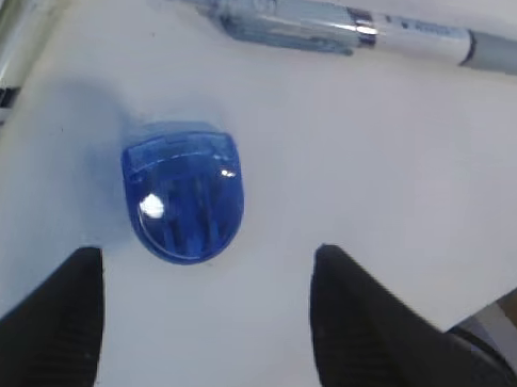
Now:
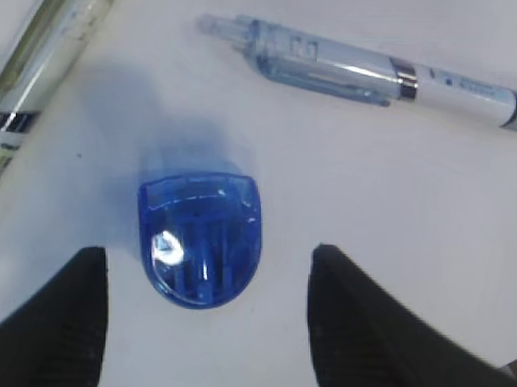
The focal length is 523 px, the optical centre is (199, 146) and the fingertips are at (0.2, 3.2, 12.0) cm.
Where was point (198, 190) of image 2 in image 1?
[179, 149]
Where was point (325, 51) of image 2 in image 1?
[285, 6]
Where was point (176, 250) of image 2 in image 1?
[162, 208]
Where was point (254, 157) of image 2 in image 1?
[228, 117]
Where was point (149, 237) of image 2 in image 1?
[135, 198]
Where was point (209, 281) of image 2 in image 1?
[197, 236]
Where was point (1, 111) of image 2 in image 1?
out of view
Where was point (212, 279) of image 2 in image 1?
[200, 234]
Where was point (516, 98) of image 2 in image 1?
[471, 36]
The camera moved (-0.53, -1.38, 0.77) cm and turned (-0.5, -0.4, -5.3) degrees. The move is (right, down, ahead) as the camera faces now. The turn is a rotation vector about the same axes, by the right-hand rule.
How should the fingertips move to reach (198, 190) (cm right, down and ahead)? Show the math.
In image 1: (179, 149)
Lens distortion: small
Without the rotation = (179, 149) rotated by (0.5, 0.4, 5.3) degrees = (183, 143)
Shift in y = 143 - 190 = -47 px
Pixels from centre = 143 - 146 = -3 px
Depth = (focal length · move down - pixels from centre · move ahead) / shift = (523 · (-1.38) - (-3) · 0.77) / (-47) = (-721.74 - (-2.31)) / (-47) = -719.43 / (-47) = 15.3 cm
Right of the camera = (x - centre x) · depth / focal length = (198 - 199) · 15.3 / 523 = 0.0 cm
Down from the camera = (y - centre y) · depth / focal length = (190 - 146) · 15.3 / 523 = 1.3 cm
From the fingertips = (right, down, depth) - fingertips = (0.0, 1.3, 15.3) - (0.2, 3.2, 12.0) = (-0.2, -1.9, 3.3) cm
Would the fingertips close on that exact spot? no
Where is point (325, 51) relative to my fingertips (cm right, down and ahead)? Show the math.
In image 1: (285, 6)
Lens distortion: small
Without the rotation = (285, 6) rotated by (0.5, 0.4, 5.3) degrees = (302, 10)
Shift in y = 10 - 51 = -41 px
Pixels from centre = 10 - 146 = -136 px
Depth = (focal length · move down - pixels from centre · move ahead) / shift = (523 · (-1.38) - (-136) · 0.77) / (-41) = (-721.74 - (-104.72)) / (-41) = -617.02 / (-41) = 15.0 cm
Right of the camera = (x - centre x) · depth / focal length = (325 - 199) · 15.0 / 523 = 3.6 cm
Down from the camera = (y - centre y) · depth / focal length = (51 - 146) · 15.0 / 523 = -2.7 cm
From the fingertips = (right, down, depth) - fingertips = (3.6, -2.7, 15.0) - (0.2, 3.2, 12.0) = (3.4, -5.9, 3.0) cm
Would the fingertips close on that exact spot? no
